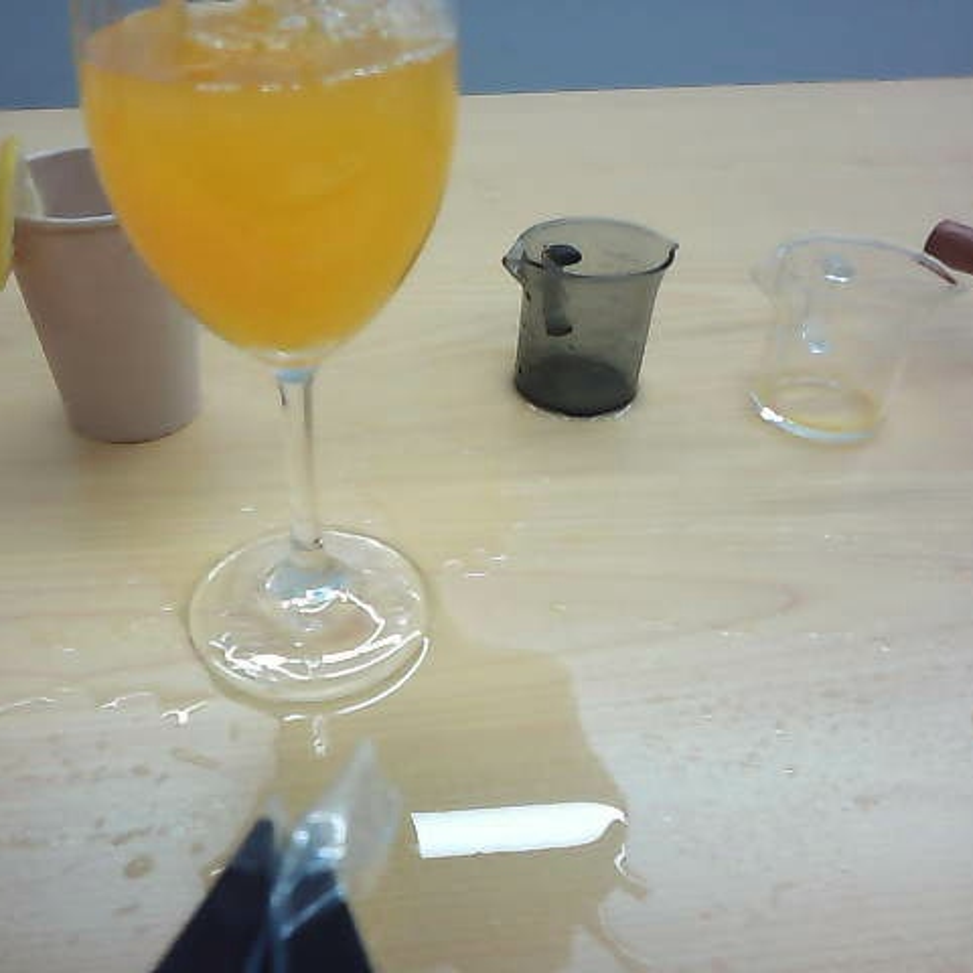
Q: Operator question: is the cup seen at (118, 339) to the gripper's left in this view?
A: yes
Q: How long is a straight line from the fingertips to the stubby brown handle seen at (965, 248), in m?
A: Roughly 0.426 m.
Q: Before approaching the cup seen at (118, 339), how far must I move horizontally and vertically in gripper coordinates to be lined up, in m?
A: 0.082 m to the left; 0.031 m down.
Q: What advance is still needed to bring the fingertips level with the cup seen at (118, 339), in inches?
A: About 9.5 in.
